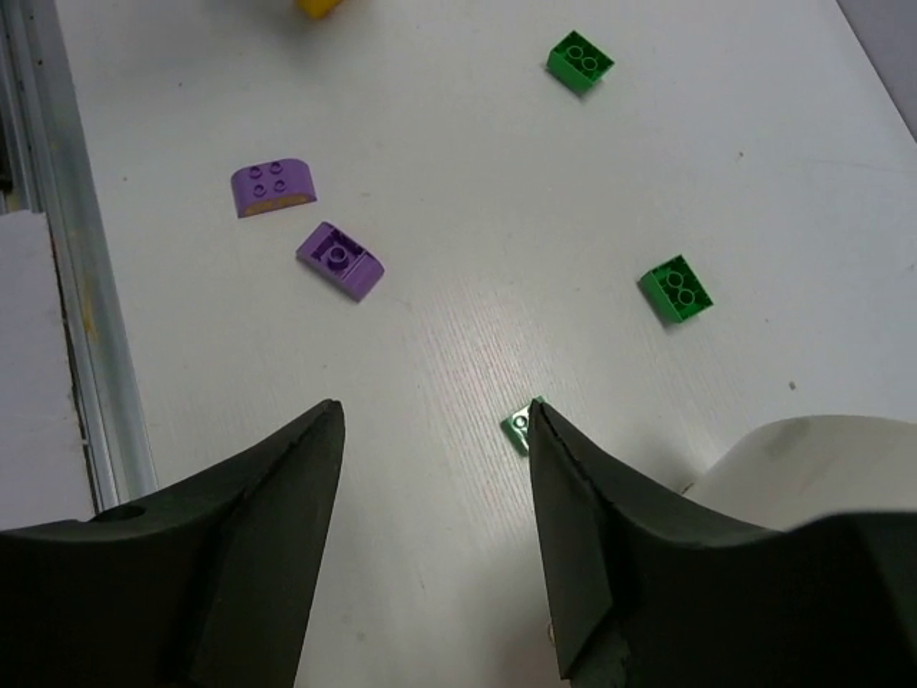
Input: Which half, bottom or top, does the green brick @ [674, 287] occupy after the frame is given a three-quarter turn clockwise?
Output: Top
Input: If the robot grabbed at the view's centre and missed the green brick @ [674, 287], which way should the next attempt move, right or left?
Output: Right
